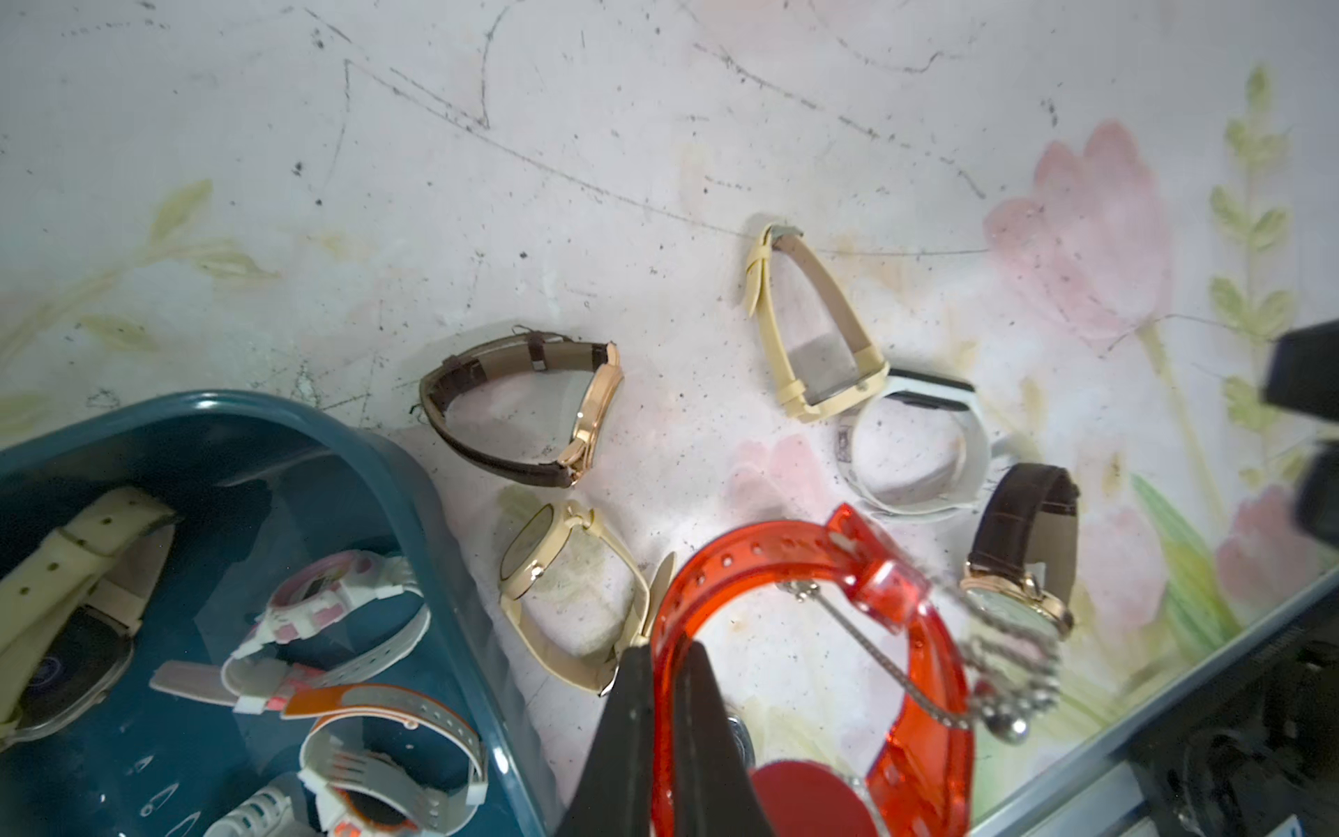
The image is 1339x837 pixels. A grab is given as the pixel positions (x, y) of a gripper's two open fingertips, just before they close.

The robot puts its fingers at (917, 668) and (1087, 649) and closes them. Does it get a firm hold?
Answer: No

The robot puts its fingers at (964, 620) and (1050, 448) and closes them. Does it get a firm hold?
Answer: Yes

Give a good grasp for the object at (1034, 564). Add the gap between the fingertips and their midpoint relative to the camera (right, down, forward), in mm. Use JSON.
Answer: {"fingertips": [[931, 578], [1080, 561]], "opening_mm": 80, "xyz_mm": [161, 70, 216]}

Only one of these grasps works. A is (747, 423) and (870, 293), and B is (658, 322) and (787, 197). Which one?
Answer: A

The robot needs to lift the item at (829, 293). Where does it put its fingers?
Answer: [[734, 350], [854, 288]]

